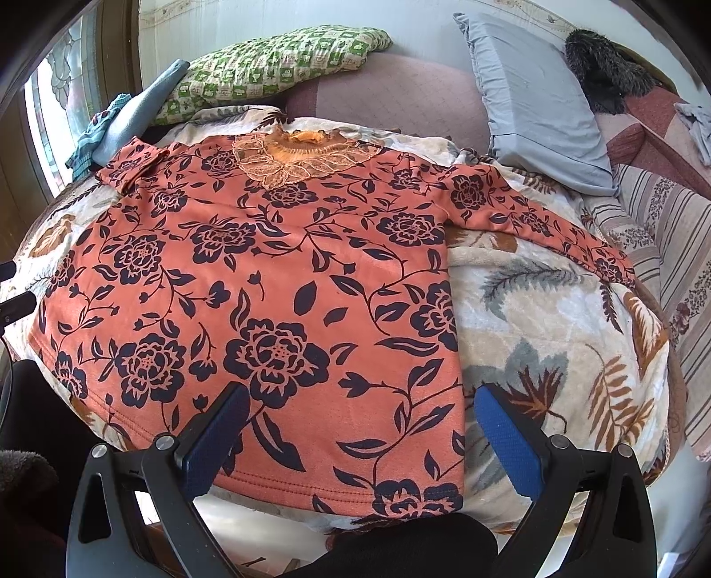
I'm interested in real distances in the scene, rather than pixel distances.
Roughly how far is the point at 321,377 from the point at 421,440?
8.7cm

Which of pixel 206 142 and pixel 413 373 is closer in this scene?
pixel 413 373

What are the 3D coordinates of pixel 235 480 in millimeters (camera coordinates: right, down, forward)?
(-89, 124, 151)

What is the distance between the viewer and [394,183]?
387 mm

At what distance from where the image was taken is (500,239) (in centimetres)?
35.9

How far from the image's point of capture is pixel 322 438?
175mm

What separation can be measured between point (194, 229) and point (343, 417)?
258mm

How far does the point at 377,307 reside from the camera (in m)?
0.24

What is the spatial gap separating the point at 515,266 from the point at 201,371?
35.9cm

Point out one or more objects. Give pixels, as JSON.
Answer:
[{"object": "striped cover", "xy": [667, 240]}, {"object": "grey pillow", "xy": [538, 98]}]

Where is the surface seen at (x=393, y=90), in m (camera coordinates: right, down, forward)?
(0.080, -0.518, 0.508)

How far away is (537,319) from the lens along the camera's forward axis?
0.27 metres

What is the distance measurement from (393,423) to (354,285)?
12.4cm

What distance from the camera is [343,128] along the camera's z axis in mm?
516

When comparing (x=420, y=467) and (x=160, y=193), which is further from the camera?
(x=160, y=193)

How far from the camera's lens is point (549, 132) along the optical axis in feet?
1.32

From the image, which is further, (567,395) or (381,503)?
(567,395)

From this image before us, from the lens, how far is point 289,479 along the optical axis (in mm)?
158
